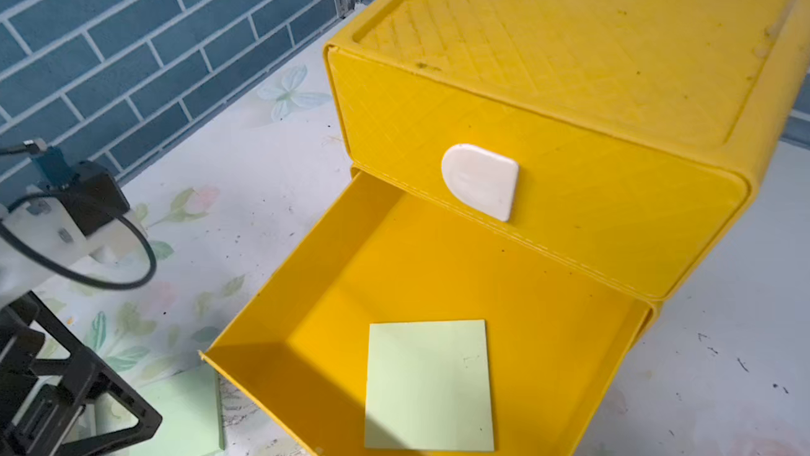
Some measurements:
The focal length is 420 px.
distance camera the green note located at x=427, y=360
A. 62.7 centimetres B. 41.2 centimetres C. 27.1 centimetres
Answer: C.
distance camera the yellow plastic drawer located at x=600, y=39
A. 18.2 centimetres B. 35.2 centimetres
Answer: A.
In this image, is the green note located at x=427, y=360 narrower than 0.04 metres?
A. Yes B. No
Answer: B.
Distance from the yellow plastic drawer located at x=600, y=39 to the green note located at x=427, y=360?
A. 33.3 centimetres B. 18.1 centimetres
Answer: B.
